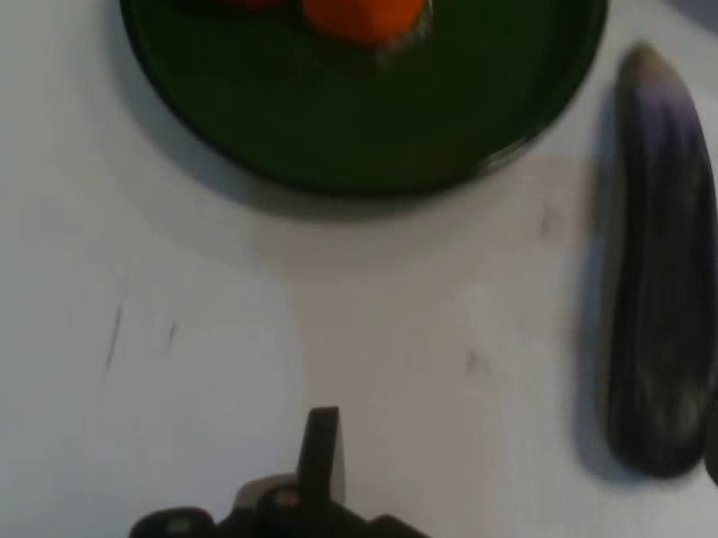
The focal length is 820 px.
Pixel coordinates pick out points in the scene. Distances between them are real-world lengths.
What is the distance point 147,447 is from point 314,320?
86 millimetres

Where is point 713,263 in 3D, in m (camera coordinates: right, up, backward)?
(0.145, 0.002, -0.338)

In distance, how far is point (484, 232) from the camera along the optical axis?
37.3 centimetres

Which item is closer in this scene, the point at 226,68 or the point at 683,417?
the point at 683,417

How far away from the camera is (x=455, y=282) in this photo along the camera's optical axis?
1.199 feet

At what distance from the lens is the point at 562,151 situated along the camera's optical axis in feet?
1.265

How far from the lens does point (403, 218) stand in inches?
14.69

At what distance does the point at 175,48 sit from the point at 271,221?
0.091m

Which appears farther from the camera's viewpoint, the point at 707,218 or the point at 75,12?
the point at 75,12

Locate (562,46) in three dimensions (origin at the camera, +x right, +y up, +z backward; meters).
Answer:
(0.093, 0.102, -0.380)

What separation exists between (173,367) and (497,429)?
14.0 centimetres

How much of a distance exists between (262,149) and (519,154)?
0.364 ft

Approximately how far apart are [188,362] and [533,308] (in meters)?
0.152

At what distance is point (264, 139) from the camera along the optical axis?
36.9 centimetres

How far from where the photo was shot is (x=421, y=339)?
1.173 feet

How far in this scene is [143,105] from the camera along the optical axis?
38.3cm

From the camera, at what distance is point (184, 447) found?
1.116 feet

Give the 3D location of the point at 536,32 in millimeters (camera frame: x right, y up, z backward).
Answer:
(84, 112, -393)

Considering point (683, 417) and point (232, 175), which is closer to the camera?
point (683, 417)

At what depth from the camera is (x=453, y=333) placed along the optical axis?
0.359 metres

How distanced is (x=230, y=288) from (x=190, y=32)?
12.5 cm
